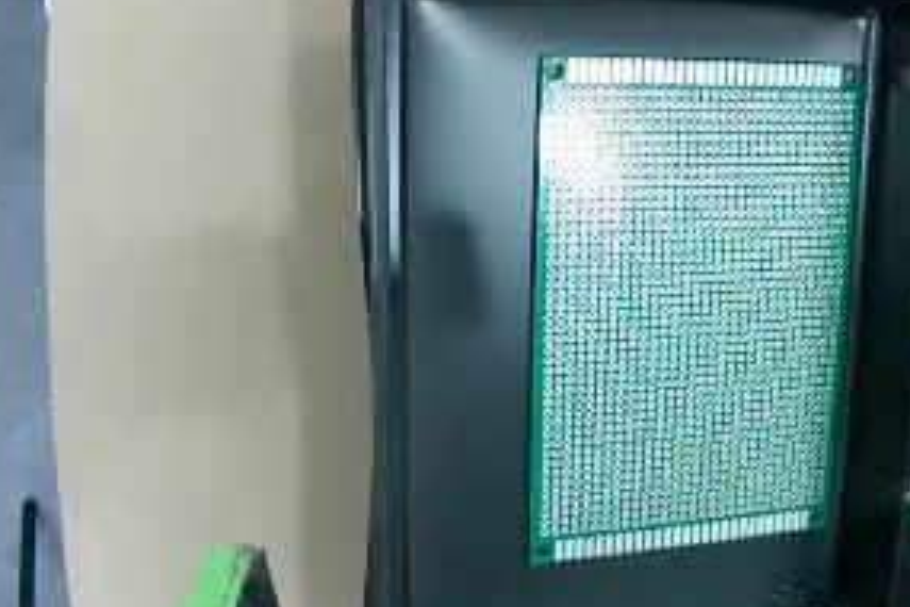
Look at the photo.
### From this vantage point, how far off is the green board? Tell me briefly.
26.4 centimetres from the camera.

